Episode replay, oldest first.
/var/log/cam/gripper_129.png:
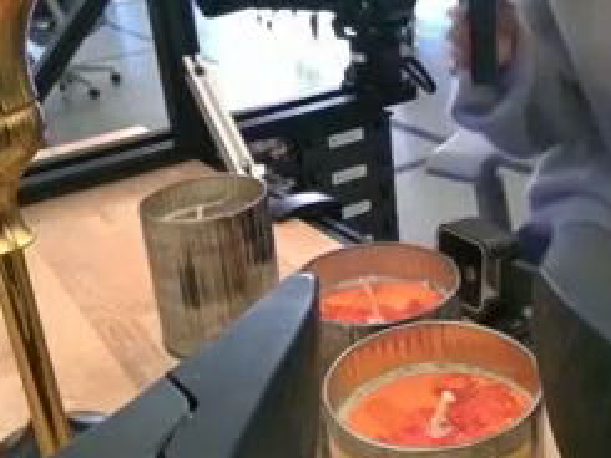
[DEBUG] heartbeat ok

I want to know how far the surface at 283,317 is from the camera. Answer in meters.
0.090

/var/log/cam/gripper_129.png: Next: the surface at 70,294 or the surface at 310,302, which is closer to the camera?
surface at 310,302

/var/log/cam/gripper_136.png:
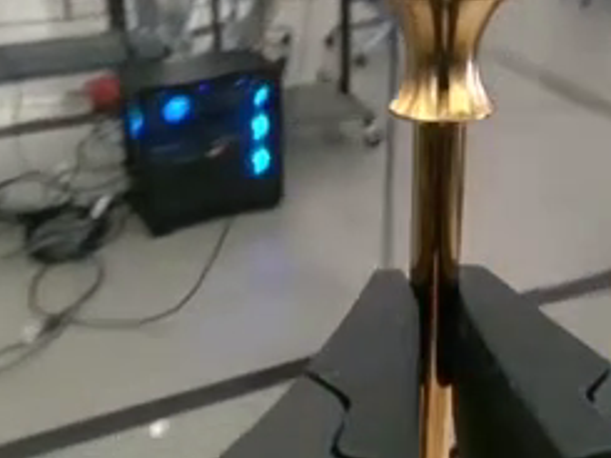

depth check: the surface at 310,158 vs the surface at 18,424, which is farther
surface at 310,158

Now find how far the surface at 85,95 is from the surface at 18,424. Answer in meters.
1.501

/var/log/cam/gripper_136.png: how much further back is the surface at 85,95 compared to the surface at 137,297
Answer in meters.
0.732

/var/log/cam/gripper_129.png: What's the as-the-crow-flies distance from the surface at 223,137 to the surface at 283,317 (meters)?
0.690

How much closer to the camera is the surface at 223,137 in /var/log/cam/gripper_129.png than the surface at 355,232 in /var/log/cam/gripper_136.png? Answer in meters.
1.820

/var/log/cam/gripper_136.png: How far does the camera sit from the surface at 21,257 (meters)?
2.487

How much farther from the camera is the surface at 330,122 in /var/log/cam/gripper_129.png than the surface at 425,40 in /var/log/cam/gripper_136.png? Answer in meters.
0.812

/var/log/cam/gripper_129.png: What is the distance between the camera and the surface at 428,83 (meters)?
0.941

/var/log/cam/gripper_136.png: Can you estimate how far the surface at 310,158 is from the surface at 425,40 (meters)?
3.033

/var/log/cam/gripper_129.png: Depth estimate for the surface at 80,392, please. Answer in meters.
0.466

